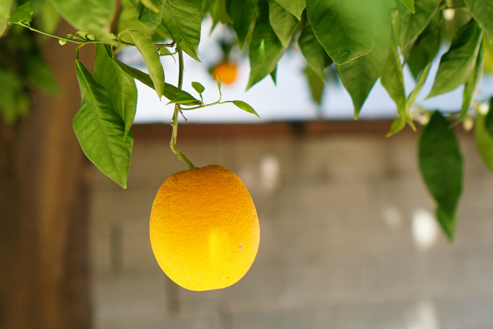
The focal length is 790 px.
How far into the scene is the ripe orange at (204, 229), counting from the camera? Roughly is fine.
547 mm

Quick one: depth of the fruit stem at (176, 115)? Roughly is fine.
541 mm

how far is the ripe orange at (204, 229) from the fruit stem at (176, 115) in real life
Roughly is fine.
81 mm

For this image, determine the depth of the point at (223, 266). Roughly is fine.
553 mm

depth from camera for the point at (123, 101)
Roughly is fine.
546 mm

